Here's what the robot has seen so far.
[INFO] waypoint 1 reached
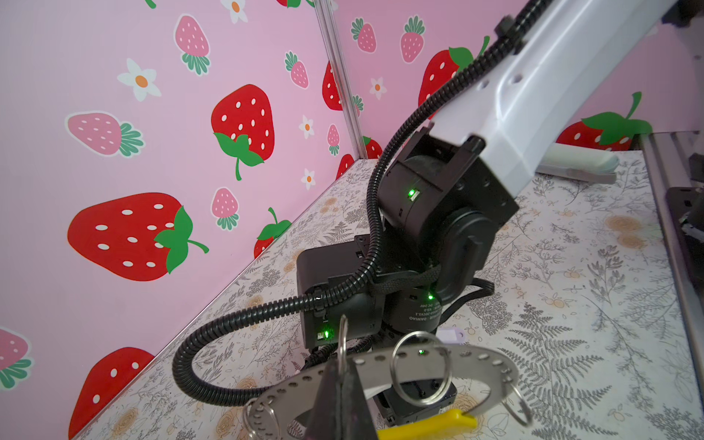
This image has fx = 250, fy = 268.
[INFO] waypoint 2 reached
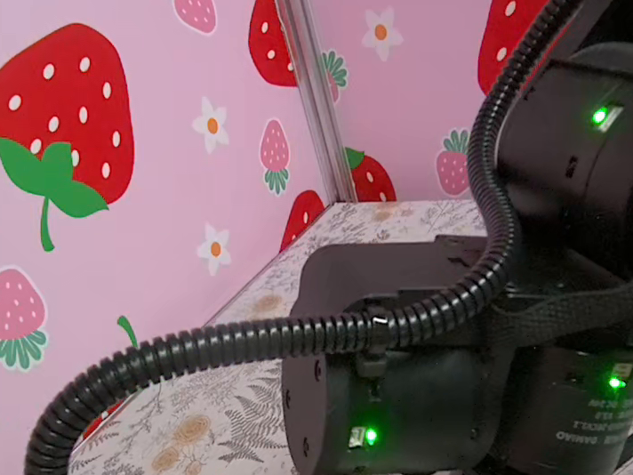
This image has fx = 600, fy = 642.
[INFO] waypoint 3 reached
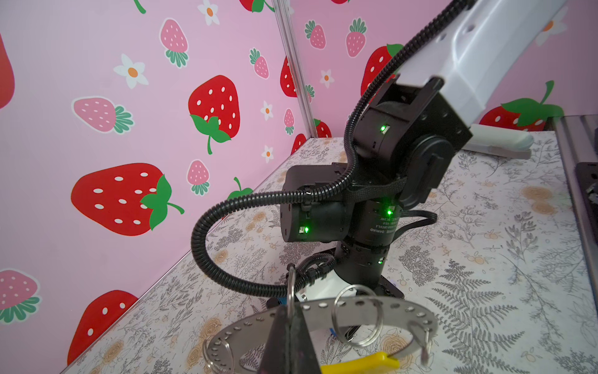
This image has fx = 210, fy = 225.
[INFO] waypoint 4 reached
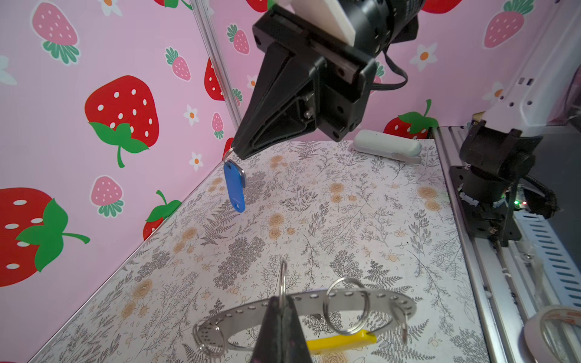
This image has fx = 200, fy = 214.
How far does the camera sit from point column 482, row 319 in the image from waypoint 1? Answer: roughly 0.359 meters
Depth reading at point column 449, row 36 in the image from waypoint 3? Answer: roughly 0.162 meters
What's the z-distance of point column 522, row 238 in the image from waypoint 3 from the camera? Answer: roughly 0.339 meters
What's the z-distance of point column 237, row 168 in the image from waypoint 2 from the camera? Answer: roughly 0.860 meters
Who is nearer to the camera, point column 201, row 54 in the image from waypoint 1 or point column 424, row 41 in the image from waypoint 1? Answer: point column 201, row 54 in the image from waypoint 1
